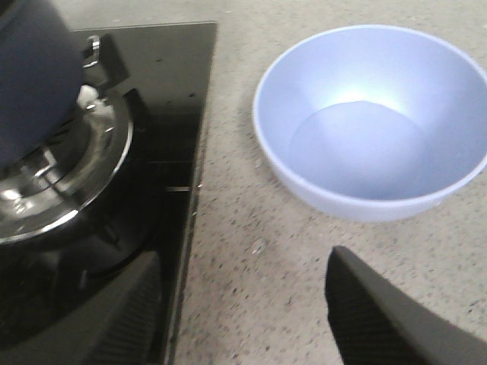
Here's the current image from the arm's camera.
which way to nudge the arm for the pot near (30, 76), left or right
left

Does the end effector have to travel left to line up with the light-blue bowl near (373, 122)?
no

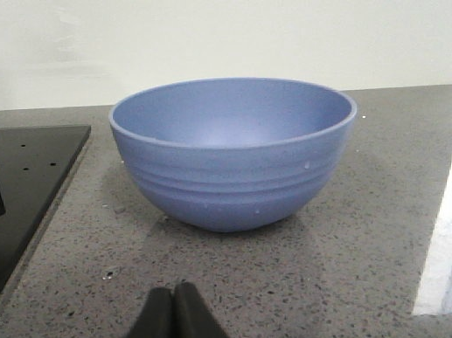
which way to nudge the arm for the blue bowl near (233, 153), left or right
right

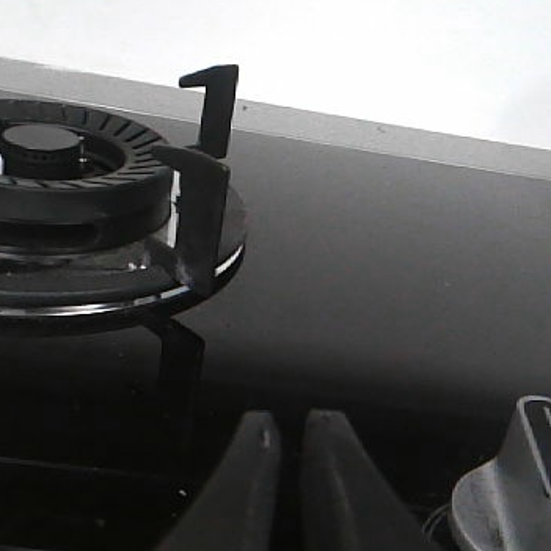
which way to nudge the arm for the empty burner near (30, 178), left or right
left

